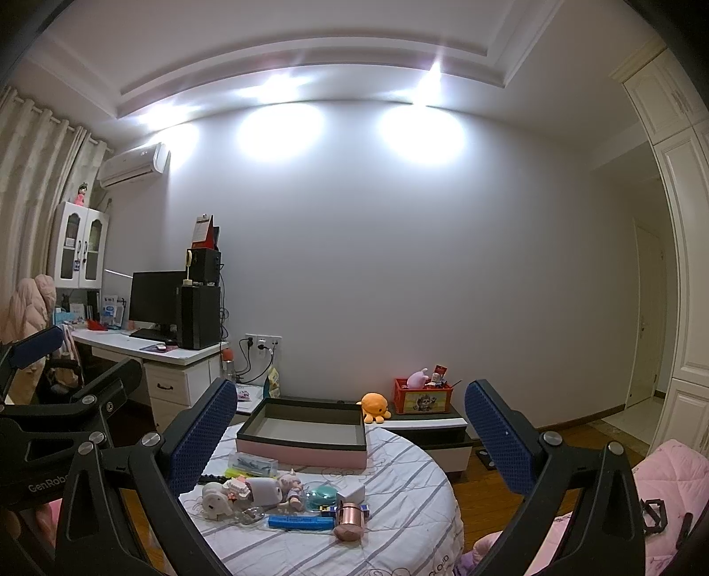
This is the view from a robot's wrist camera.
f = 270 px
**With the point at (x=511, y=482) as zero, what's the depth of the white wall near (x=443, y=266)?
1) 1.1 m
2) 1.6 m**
2

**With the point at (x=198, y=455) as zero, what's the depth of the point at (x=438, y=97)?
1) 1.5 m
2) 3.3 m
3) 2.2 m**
1

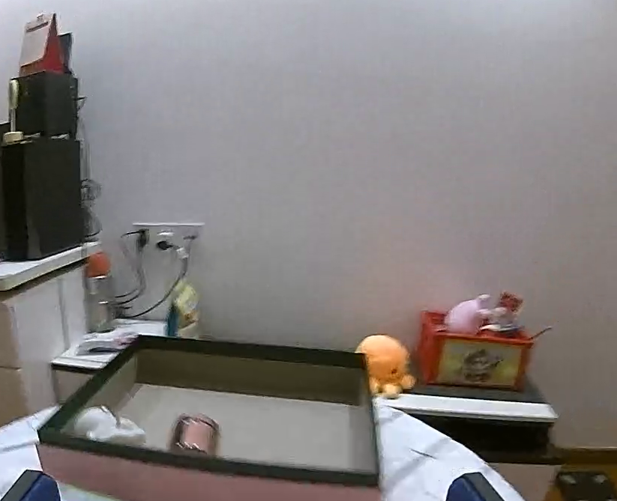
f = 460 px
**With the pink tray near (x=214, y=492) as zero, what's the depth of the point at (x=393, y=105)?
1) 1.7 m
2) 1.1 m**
2

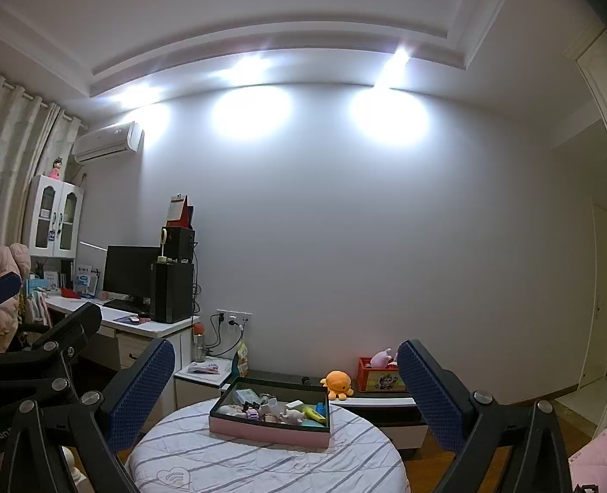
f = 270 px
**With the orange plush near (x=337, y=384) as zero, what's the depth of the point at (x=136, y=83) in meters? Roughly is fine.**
0.3 m

